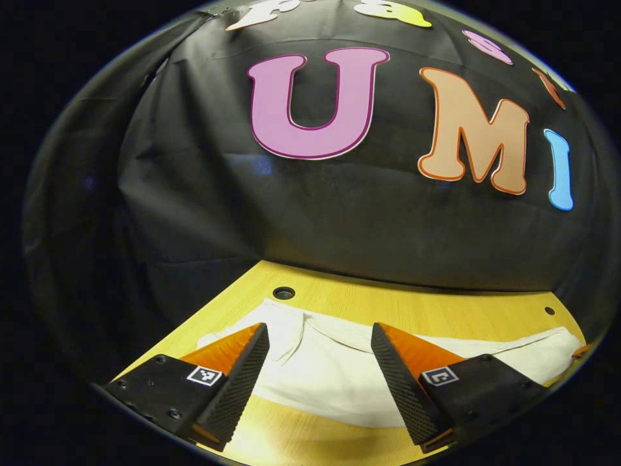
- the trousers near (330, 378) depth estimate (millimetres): 242
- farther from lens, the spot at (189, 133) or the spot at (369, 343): spot at (189, 133)
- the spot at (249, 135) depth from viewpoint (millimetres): 412
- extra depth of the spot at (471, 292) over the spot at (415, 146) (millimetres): 111
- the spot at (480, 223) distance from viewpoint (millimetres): 346
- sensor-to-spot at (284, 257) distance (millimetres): 560
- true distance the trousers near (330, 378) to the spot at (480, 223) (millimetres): 461
